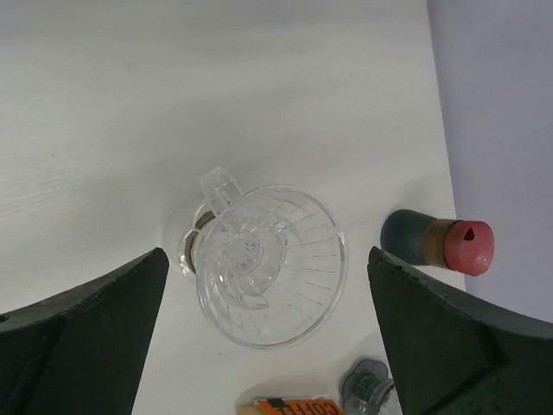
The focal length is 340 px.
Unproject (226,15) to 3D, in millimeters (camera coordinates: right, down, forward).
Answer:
(-58, -228, 394)

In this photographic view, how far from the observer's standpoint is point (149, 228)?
1.213 ft

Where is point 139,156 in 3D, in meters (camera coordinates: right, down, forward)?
(-0.146, -0.058, 0.361)

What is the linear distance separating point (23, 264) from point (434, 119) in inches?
23.73

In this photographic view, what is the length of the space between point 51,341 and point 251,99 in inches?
15.05

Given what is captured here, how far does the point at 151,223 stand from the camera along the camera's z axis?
37.0cm

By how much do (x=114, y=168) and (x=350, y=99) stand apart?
0.327 metres

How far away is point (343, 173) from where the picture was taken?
487 mm

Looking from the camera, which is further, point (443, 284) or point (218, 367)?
point (218, 367)

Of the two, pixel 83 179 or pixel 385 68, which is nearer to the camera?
pixel 83 179

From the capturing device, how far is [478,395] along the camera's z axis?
0.237ft

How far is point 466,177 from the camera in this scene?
581 mm

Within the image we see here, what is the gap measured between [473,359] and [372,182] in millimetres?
458

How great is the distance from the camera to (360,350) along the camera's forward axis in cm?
52.2

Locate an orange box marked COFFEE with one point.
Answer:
(298,405)

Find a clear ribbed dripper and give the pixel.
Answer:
(269, 260)

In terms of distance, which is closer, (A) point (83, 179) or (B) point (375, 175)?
(A) point (83, 179)

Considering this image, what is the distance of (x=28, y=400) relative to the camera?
0.215ft

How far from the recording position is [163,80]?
14.44 inches
